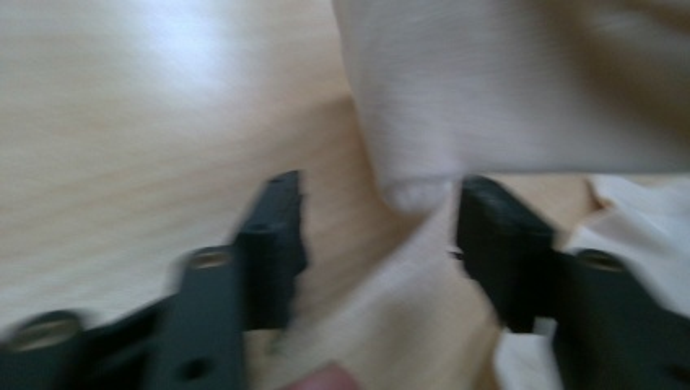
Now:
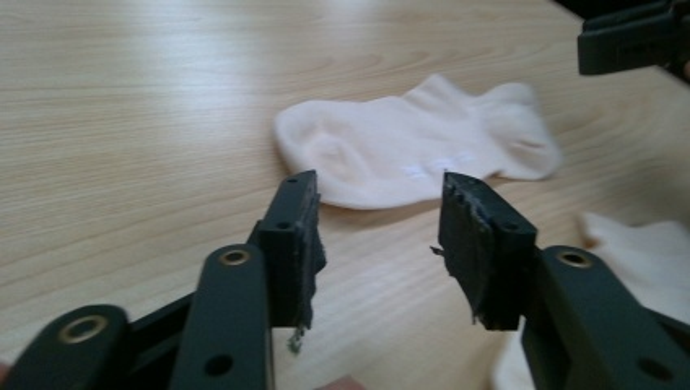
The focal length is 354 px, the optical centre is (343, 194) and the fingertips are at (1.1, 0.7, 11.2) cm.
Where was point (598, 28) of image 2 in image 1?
out of view
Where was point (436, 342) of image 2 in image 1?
[431, 325]
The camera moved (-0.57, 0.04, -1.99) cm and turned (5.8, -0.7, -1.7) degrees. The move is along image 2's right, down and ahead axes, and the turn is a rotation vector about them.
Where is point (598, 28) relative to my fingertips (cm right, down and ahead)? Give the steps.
Same point in image 1: out of view, so can't triangulate
Estimated depth ≈ 19.8 cm
Right of the camera ≈ 14.4 cm
Down from the camera ≈ -9.4 cm
From the fingertips = (right, down, depth) - fingertips = (14.4, -9.4, 19.8) - (1.1, 0.7, 11.2) = (13.3, -10.1, 8.6) cm
Between the fingers? no
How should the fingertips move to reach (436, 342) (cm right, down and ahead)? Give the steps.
Same point in image 1: (431, 325)
Lens distortion: small
Corrected for the turn = (431, 325) rotated by (-5.8, 0.7, 1.7) degrees = (435, 371)
Shift in y = 371 - 342 = 29 px
Pixels from centre = 371 - 194 = 177 px
Depth = (focal length * move down - pixels from centre * move ahead) / shift = (354 * 0.04 - 177 * (-1.99)) / 29 = (14.16 - (-352.23)) / 29 = 366.39 / 29 = 12.6 cm
Right of the camera = (x - centre x) * depth / focal length = (436 - 343) * 12.6 / 354 = 3.3 cm
Down from the camera = (y - centre y) * depth / focal length = (342 - 194) * 12.6 / 354 = 5.3 cm
From the fingertips = (right, down, depth) - fingertips = (3.3, 5.3, 12.6) - (1.1, 0.7, 11.2) = (2.2, 4.6, 1.4) cm
Between the fingers? no
